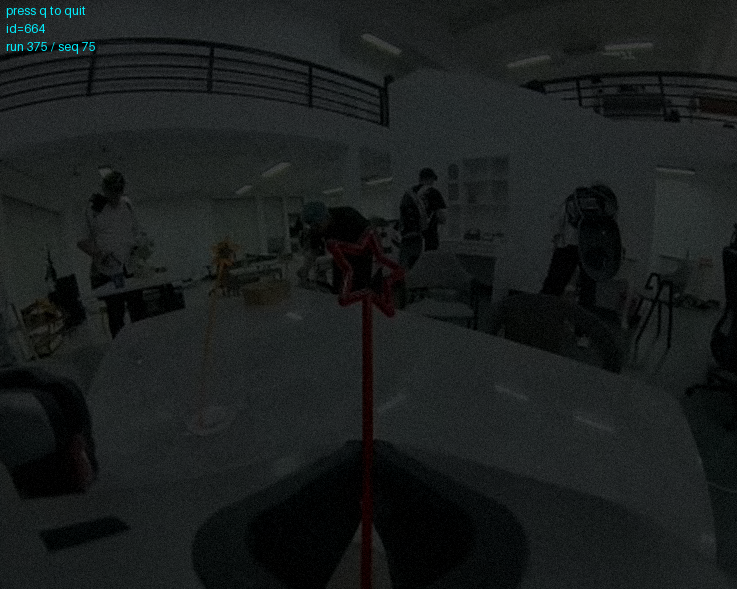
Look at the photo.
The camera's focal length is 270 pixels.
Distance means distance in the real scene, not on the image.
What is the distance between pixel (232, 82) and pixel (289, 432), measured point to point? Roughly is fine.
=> Close to 4.1 m.
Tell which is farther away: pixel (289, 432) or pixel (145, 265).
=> Pixel (145, 265) is farther.
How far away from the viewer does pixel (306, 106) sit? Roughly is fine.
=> 3.4 m, roughly.
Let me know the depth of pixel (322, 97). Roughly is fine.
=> I'd estimate 3.6 m.
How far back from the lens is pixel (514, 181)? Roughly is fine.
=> About 3.1 m.
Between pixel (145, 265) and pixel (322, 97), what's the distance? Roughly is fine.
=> 3.6 m or so.
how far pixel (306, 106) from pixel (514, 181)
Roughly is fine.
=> Just about 3.0 m.
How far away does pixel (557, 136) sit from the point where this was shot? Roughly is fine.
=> Approximately 2.6 m.
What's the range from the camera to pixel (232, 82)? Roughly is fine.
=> It's about 2.8 m away.
